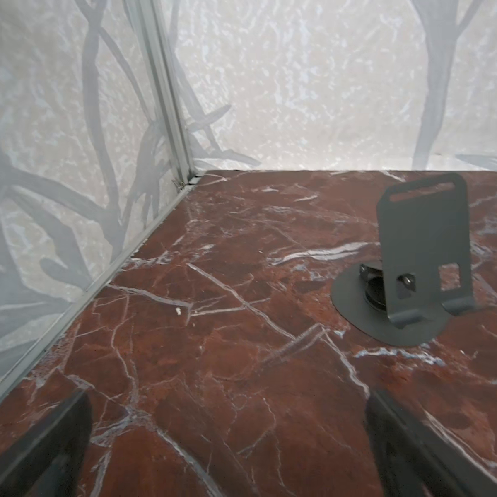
Input: State the lateral offset of the black stand at (392, 297) with respect to the gripper tips. Report lengths in cm.
Output: Right 10.5 centimeters
